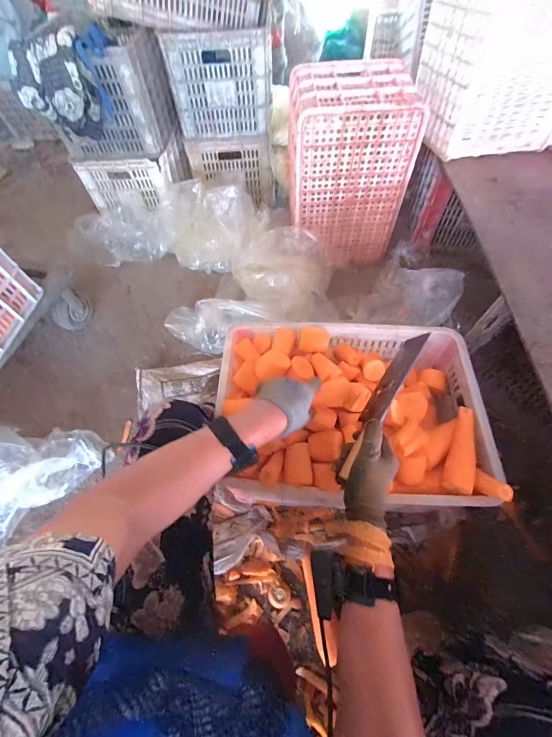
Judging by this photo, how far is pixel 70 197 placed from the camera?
166.3cm

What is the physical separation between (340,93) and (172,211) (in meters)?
0.617

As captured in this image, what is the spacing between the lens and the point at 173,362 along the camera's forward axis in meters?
0.993

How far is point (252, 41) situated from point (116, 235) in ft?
2.494

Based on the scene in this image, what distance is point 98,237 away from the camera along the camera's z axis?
1176mm

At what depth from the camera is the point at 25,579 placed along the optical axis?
20.5 centimetres

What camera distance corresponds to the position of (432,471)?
54.1 centimetres

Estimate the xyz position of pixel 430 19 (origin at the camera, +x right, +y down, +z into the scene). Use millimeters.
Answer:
(431, -968, 861)

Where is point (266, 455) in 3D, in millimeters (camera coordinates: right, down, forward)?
(-16, 153, 545)

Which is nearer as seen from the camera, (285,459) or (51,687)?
(51,687)

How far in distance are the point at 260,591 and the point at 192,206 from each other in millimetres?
1144

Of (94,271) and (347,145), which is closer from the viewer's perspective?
(347,145)

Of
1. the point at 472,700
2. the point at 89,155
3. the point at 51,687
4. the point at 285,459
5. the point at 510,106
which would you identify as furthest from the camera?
the point at 89,155

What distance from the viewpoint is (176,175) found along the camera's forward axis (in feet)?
3.930

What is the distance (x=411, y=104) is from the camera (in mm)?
764

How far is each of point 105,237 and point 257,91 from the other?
73.9 centimetres

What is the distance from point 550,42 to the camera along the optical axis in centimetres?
70.9

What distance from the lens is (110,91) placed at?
35.57 inches

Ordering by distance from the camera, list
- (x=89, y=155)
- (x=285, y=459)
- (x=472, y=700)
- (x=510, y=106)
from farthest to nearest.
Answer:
(x=89, y=155)
(x=510, y=106)
(x=285, y=459)
(x=472, y=700)

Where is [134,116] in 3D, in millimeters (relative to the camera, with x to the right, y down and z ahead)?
(-440, -783, 963)

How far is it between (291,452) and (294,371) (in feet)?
0.527

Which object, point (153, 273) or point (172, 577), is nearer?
point (172, 577)

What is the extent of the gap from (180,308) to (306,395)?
73.9cm
